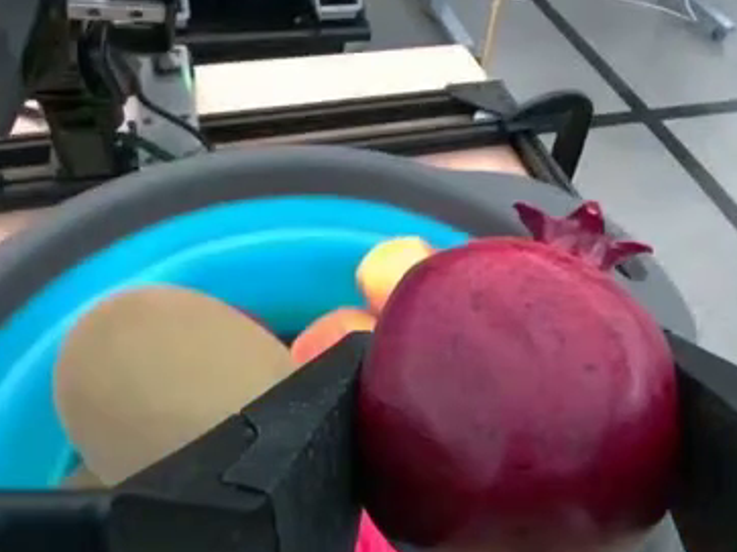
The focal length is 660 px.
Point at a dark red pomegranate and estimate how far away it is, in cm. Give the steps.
Pixel: (520, 424)
Opposite edges: (359, 413), (674, 392)
Apparent span = sqrt((674 - 359)^2 + (413 - 392)^2) = 316 px
Real span: about 4.0 cm
Distance from the camera = focal length * real span / apparent span = 660 * 4.0 / 316 = 8.4 cm
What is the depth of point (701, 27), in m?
2.697
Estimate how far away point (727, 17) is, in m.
2.759
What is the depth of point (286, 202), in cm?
23.2
